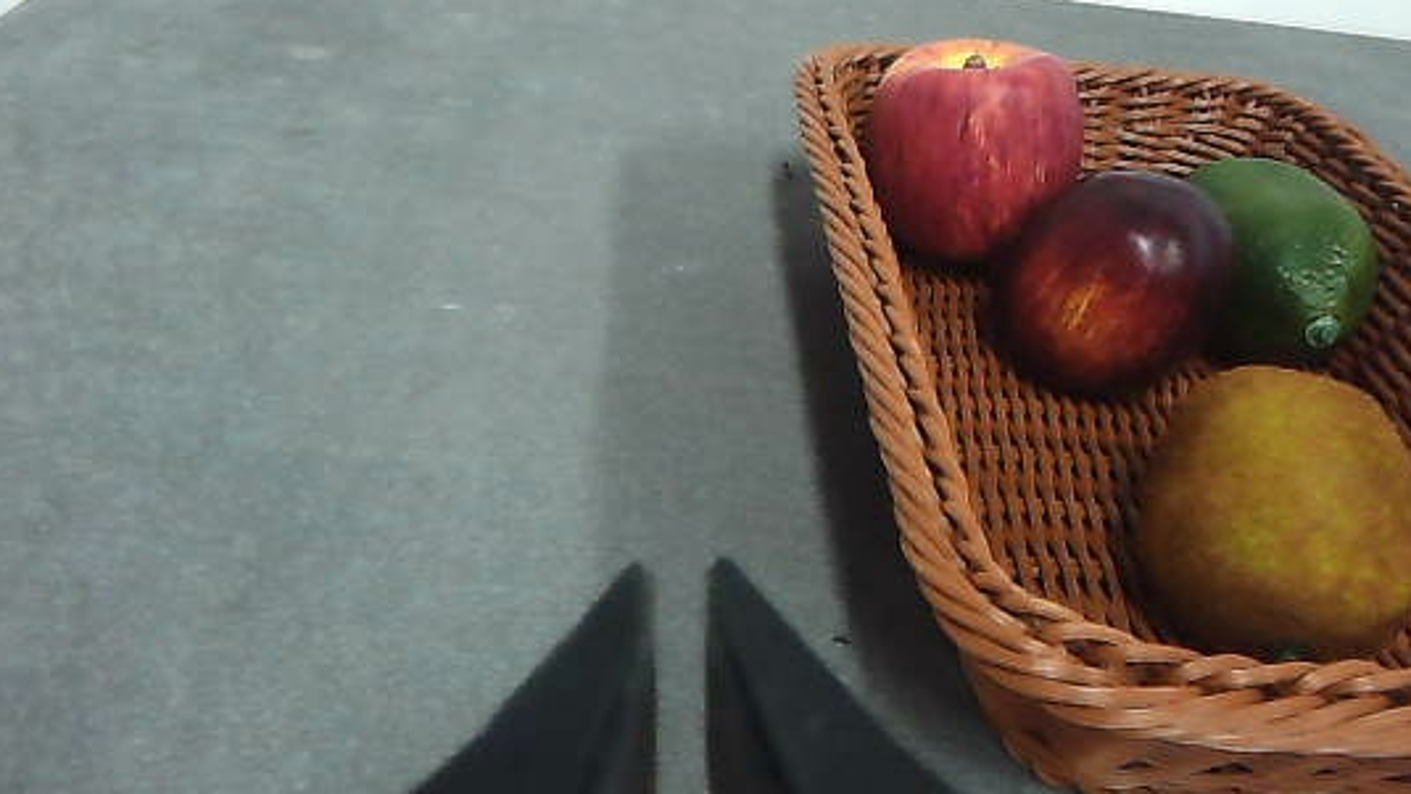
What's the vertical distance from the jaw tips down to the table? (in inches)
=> 4.4 inches
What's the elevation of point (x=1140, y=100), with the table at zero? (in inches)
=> 2.1 inches
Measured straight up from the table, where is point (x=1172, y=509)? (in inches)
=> 1.4 inches
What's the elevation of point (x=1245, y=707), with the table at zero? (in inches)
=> 2.1 inches
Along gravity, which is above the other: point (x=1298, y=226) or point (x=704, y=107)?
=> point (x=1298, y=226)
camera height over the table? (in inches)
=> 8.0 inches
